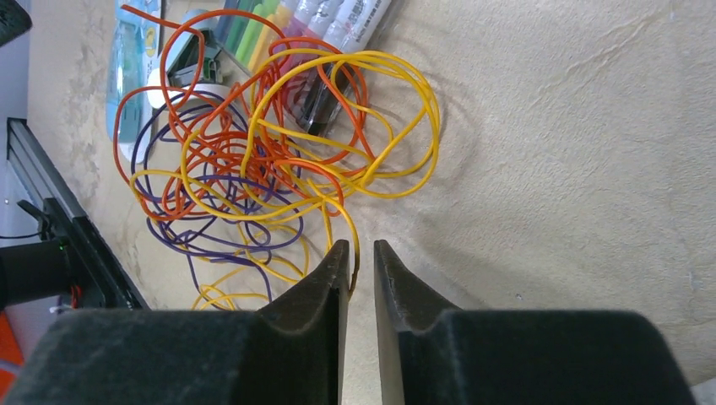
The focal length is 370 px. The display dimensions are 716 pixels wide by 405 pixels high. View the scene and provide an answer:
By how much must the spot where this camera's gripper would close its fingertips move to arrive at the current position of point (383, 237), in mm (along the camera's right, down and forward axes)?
(11, -1, 27)

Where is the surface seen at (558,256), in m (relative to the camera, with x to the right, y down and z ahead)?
(0.070, 0.018, 0.133)

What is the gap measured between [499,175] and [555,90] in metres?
0.035

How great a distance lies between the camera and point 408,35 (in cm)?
15.8

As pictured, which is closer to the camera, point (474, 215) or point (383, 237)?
point (474, 215)

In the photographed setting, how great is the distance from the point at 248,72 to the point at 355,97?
7.8cm

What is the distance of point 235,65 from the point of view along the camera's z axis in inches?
9.06

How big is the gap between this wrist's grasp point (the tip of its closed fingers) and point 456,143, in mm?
58

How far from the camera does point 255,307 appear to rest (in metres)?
0.243

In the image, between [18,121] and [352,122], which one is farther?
[18,121]

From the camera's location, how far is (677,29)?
0.353 ft

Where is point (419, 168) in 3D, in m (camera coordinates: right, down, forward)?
(0.024, -0.018, 0.161)

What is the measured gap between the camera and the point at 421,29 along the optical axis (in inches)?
6.09

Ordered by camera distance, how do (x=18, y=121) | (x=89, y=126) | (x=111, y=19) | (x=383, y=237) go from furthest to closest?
(x=18, y=121), (x=89, y=126), (x=111, y=19), (x=383, y=237)

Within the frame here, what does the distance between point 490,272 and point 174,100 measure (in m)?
0.211

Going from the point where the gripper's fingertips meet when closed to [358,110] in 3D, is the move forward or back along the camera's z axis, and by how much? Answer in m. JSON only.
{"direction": "forward", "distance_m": 0.024}

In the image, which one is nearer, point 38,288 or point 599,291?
point 599,291

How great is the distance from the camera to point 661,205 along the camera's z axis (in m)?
0.114

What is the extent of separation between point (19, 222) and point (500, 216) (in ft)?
2.339

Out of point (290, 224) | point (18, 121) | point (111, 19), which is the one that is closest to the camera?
point (290, 224)

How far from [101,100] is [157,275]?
0.184 meters

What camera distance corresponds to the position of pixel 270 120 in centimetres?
19.9

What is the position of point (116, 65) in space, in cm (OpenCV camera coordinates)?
(-19.9, -11.5, 29.1)

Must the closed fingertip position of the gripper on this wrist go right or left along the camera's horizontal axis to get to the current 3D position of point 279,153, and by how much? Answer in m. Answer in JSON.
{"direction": "left", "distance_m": 0.042}

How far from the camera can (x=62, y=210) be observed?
44.2cm

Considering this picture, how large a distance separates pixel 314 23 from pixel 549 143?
0.119 metres

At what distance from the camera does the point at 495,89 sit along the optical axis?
0.458 ft
